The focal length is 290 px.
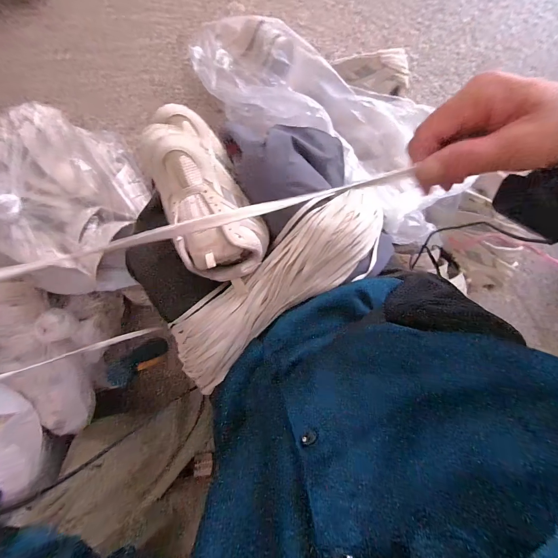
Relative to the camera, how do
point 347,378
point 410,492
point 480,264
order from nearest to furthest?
point 410,492, point 347,378, point 480,264

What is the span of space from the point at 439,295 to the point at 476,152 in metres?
0.224

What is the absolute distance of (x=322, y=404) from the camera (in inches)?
14.93

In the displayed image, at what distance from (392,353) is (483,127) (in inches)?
9.63

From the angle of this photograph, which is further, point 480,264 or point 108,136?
point 108,136

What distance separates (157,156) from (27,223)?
42.6 centimetres

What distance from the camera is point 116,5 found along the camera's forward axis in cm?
82.7

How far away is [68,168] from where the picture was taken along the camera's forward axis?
66.8 cm

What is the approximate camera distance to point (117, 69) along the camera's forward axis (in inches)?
33.37

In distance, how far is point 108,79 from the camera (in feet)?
2.789

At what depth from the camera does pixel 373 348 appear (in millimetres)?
363

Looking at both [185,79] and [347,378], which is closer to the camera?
[347,378]

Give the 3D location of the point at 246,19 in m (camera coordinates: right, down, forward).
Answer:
(-0.074, -0.599, 0.676)

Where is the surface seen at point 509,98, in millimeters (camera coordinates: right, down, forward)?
(143, -112, 182)

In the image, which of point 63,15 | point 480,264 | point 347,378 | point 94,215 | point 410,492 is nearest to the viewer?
point 410,492

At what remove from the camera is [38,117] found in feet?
2.047

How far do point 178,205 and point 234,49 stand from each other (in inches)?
20.26

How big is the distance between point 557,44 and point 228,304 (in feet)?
3.621

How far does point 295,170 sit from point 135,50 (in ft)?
2.607

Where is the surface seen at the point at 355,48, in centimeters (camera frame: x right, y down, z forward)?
(21.2, -64.2, 81.8)

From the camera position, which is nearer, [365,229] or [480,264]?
[365,229]

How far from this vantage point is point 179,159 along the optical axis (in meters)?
0.398

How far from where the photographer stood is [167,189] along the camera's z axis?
0.425 metres
